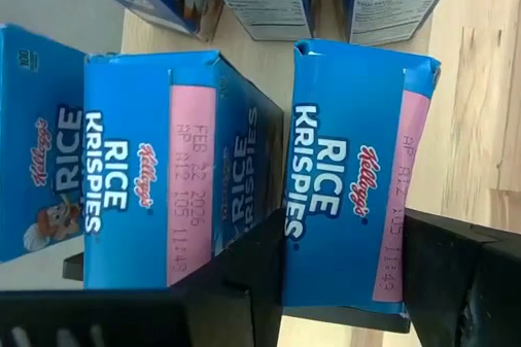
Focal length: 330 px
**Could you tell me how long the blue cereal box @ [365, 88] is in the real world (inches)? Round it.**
3 inches, roughly.

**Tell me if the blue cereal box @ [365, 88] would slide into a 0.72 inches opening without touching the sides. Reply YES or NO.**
NO

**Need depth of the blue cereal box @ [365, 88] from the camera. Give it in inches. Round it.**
Around 3 inches.

